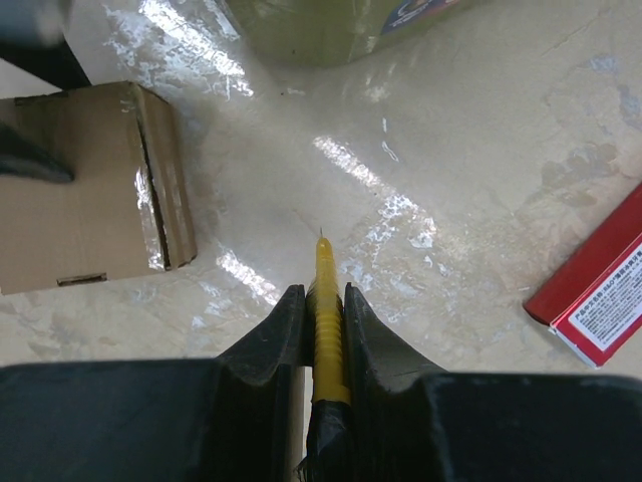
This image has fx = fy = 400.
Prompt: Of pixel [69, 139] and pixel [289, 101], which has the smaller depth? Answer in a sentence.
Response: Of pixel [69, 139] and pixel [289, 101], the camera is closer to pixel [69, 139].

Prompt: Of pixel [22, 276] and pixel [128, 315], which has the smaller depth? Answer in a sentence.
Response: Of pixel [22, 276] and pixel [128, 315], the camera is closer to pixel [22, 276].

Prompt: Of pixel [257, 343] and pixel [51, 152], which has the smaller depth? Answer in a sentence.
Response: Of pixel [257, 343] and pixel [51, 152], the camera is closer to pixel [257, 343].

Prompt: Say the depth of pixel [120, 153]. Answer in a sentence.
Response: The z-distance from the camera to pixel [120, 153] is 0.224 metres.

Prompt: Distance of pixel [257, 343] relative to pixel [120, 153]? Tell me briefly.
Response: Straight-line distance, pixel [120, 153] to pixel [257, 343]: 0.183 metres.

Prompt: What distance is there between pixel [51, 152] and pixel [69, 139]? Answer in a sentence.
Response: Between pixel [51, 152] and pixel [69, 139], the distance is 0.013 metres.

